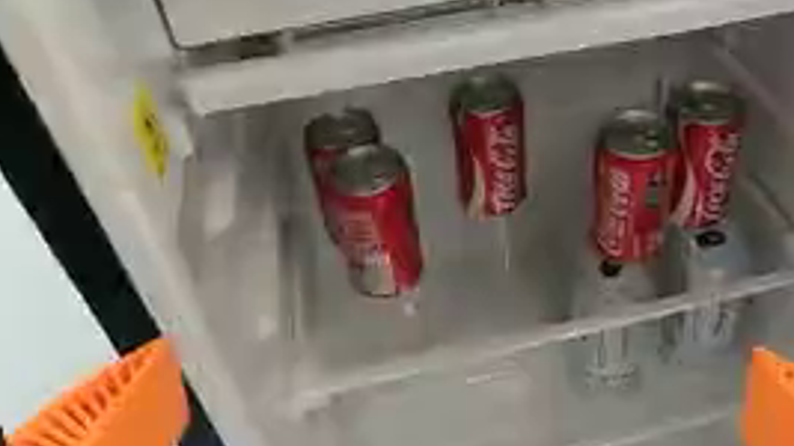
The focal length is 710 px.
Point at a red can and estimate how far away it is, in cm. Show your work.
Location: (637, 141)
Edge pixels: (630, 260), (636, 112)
Size in the image = √((636 − 630)² + (260 − 112)²) = 148 px
Real size ≈ 10.9 cm
Depth = focal length × real size ÷ size in the image = 710 × 10.9 ÷ 148 = 52.3 cm
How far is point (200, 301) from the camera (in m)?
0.309
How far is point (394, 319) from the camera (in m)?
0.568
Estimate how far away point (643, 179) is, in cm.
48.4
